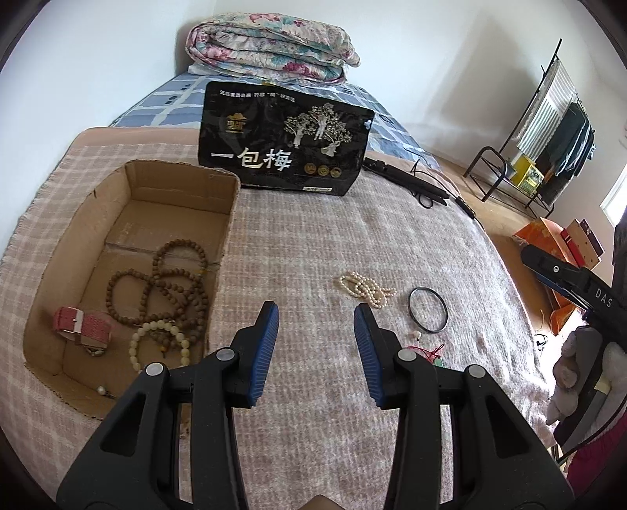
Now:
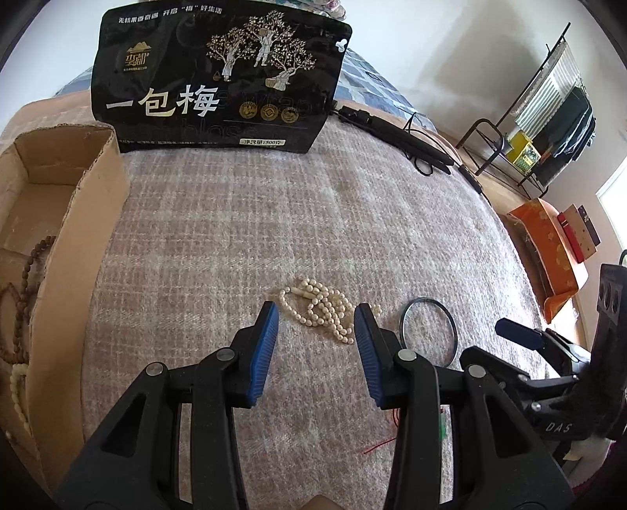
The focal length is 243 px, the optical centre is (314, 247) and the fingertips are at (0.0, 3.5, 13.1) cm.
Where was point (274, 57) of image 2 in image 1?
[326, 133]
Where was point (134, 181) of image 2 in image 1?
[235, 210]
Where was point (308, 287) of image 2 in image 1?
[354, 276]
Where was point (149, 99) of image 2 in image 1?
[245, 155]
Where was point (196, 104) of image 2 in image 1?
[276, 162]
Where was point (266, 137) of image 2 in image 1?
[320, 186]
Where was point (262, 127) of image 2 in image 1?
[318, 180]
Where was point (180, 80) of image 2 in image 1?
[265, 144]
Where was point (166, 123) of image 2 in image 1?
[255, 172]
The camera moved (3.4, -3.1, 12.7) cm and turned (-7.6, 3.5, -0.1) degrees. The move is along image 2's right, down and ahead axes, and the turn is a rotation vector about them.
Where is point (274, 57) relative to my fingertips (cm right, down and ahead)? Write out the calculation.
In image 1: (326, 133)
Lens distortion: too large to triangulate
Depth ≈ 16.1 cm
Right of the camera ≈ -3.5 cm
Down from the camera ≈ -16.6 cm
From the fingertips = (right, down, depth) − fingertips = (-3.5, -16.6, 16.1) − (0.0, 3.5, 13.1) = (-3.5, -20.1, 3.0) cm
If I closed now, would that point be between the fingertips? no
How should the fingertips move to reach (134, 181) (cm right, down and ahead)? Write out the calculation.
In image 1: (235, 210)
Lens distortion: too large to triangulate
Depth ≈ 16.2 cm
Right of the camera ≈ -15.7 cm
Down from the camera ≈ -5.7 cm
From the fingertips = (right, down, depth) − fingertips = (-15.7, -5.7, 16.2) − (0.0, 3.5, 13.1) = (-15.7, -9.2, 3.1) cm
If I closed now, would that point be between the fingertips? no
